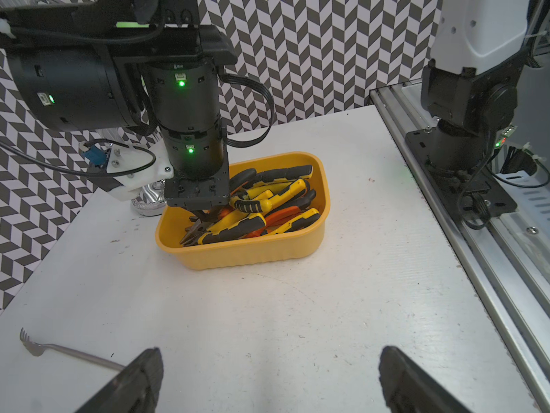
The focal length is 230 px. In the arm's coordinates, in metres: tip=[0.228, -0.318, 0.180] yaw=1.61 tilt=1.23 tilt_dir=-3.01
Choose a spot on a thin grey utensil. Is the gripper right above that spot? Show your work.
Thin grey utensil: at (36, 349)
Going straight down, the gripper lands at: (308, 408)
Offset right in the image ≈ -0.378 m
Offset up in the image ≈ 0.074 m
Image right, in the arm's axes = (cos(yaw), sin(yaw)) = (cos(1.61), sin(1.61)) = (-0.039, 0.999)
Image up, in the arm's axes = (-sin(yaw), cos(yaw)) = (-0.999, -0.039)
Move = offset right · image right + offset up · image up = -0.378 · (-0.039, 0.999) + 0.074 · (-0.999, -0.039) = (-0.059, -0.381) m
New position = tip + move = (0.228, -0.318) + (-0.059, -0.381) = (0.169, -0.699) m
Length of the move = √((-0.059)² + (-0.381)²) = 0.386 m
Lined up (within 0.02 m)? 0.386 ≥ 0.02, so no
